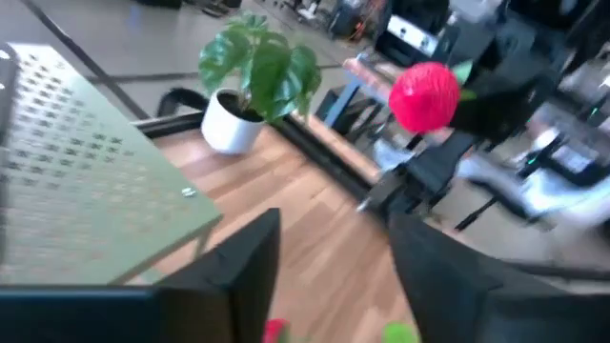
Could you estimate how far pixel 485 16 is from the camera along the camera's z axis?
0.678ft

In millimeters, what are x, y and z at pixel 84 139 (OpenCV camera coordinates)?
(-163, -25, 223)

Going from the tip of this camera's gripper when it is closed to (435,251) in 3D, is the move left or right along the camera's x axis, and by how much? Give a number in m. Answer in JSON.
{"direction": "right", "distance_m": 0.021}

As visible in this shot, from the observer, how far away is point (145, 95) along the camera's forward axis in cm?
200.1

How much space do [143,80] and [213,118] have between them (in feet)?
6.448

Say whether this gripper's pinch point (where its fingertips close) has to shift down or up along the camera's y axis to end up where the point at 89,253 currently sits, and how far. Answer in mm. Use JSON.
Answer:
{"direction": "down", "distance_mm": 25}

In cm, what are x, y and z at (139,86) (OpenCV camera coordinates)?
(-111.7, -58.7, 204.4)

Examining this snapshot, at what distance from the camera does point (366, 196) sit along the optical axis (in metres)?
0.623

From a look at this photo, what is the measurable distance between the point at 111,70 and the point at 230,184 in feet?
6.792

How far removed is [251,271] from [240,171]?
46.8cm

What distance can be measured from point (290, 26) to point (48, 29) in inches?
133.60

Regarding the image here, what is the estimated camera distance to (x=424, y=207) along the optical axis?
24.10 inches

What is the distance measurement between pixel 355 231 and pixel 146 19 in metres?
3.169

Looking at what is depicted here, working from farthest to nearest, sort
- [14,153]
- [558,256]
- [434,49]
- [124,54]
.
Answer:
[558,256] → [124,54] → [434,49] → [14,153]

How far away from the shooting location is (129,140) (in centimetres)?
24.5

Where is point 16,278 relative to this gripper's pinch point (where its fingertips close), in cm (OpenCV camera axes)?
(-14.8, 3.1, 3.6)

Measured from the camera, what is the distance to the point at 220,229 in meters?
0.416

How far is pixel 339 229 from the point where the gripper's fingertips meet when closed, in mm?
439

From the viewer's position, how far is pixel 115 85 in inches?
76.12

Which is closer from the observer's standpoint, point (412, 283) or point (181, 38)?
point (412, 283)

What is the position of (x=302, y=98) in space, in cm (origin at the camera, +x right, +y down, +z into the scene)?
(-0.6, -10.4, 42.4)

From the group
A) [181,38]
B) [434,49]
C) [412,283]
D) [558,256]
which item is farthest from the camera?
[558,256]

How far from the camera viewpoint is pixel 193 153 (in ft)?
1.632

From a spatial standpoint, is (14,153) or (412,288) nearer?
(412,288)

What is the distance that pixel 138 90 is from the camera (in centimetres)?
200.3

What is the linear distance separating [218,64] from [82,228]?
292 millimetres

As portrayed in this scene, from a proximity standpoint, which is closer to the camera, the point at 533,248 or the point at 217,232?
the point at 217,232
